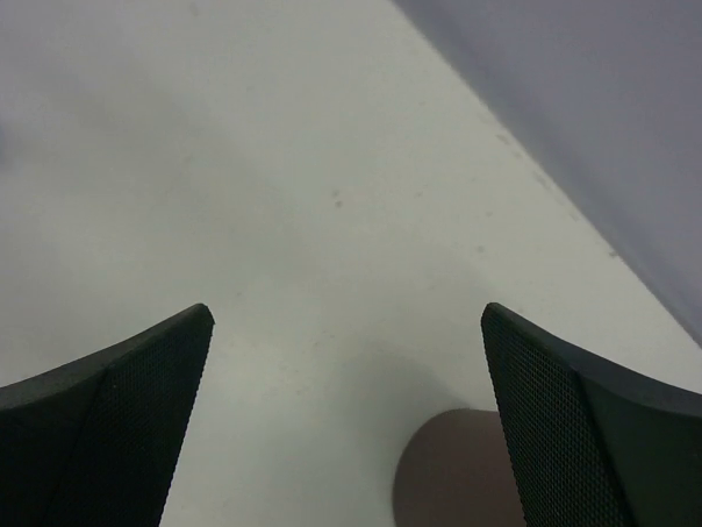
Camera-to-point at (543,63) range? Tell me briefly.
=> 19.9 inches.
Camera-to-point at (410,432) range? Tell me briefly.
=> 17.5 inches.
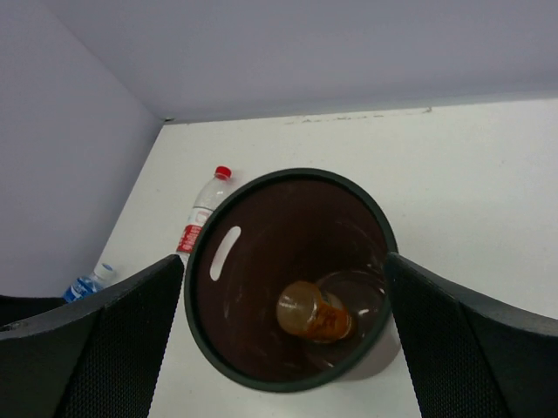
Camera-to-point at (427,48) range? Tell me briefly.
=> 21.3 inches.
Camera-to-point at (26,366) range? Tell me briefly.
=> 2.4 inches.
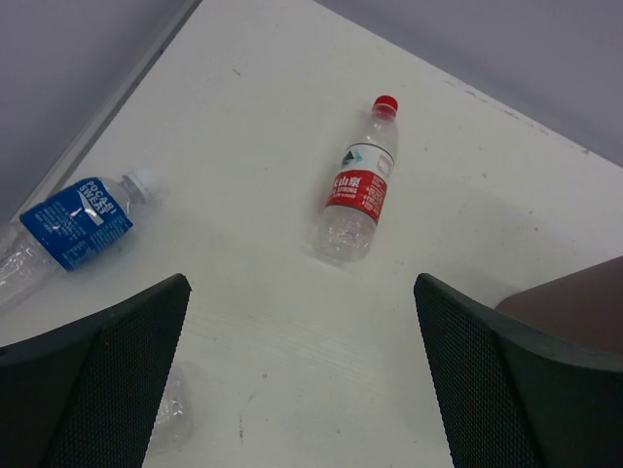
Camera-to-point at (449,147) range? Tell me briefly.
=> 21.9 inches.
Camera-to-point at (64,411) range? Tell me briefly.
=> 3.0 inches.
